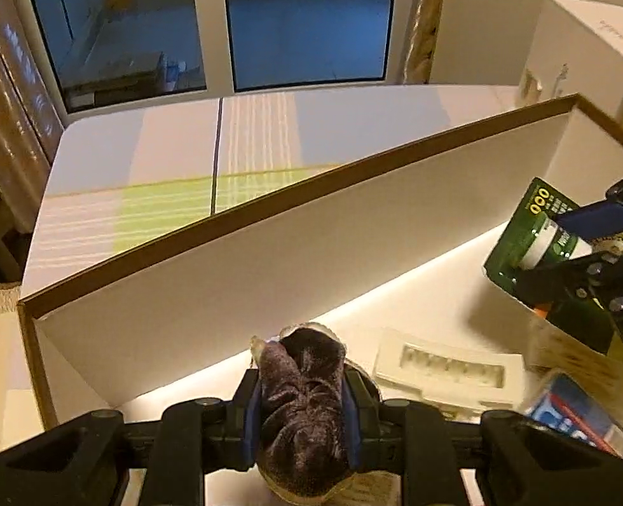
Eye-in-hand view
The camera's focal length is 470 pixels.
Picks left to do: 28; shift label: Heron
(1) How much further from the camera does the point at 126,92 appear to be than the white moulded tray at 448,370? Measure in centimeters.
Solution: About 138.6 centimeters.
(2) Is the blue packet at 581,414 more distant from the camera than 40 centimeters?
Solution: No.
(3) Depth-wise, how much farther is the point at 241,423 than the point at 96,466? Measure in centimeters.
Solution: It's 2.9 centimeters deeper.
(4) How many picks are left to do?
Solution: 28 picks
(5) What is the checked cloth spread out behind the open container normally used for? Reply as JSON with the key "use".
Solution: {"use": "covering a table"}
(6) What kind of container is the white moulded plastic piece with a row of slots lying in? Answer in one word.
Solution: Box
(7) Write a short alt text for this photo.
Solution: Gripper holding a dark fuzzy object over a box
